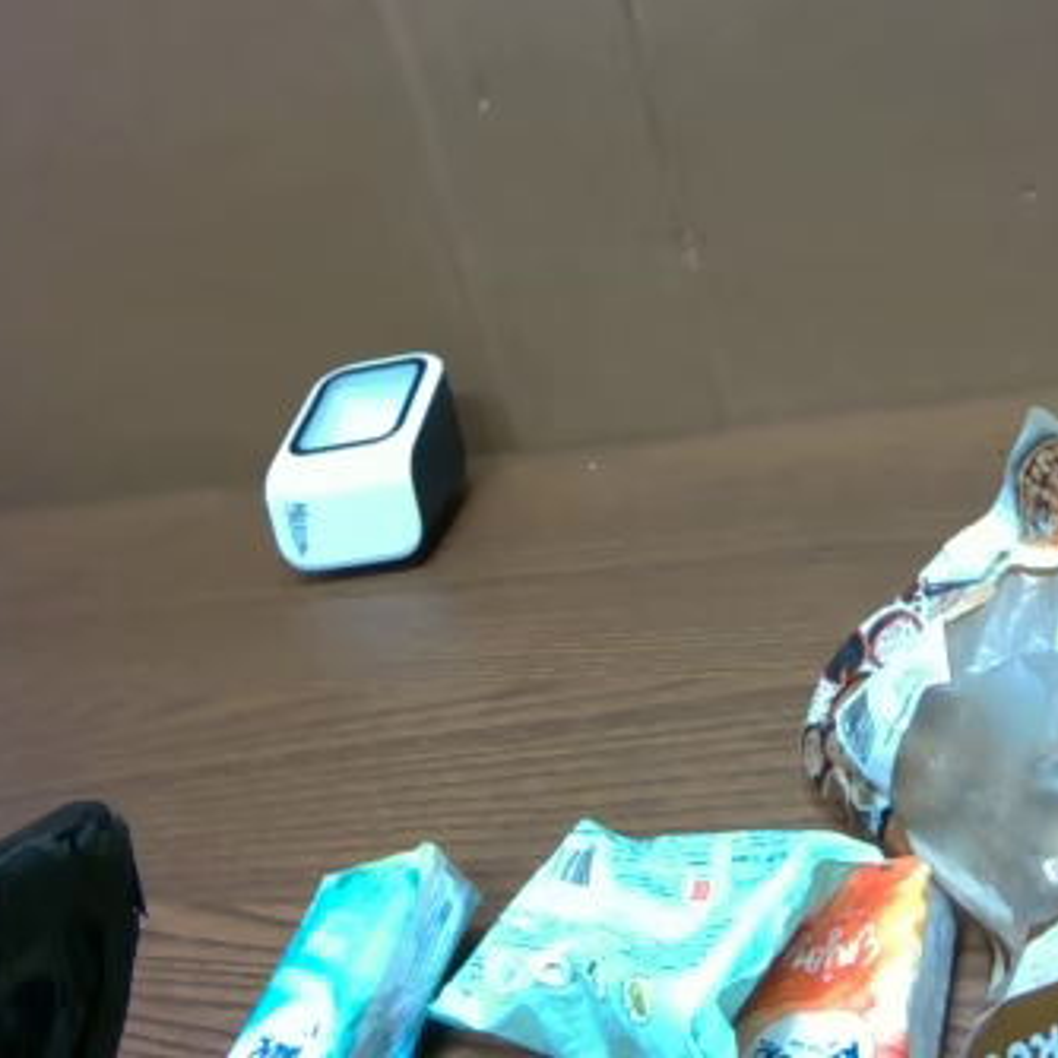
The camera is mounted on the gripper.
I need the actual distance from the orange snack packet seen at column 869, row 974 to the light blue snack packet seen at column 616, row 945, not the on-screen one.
0.066 meters
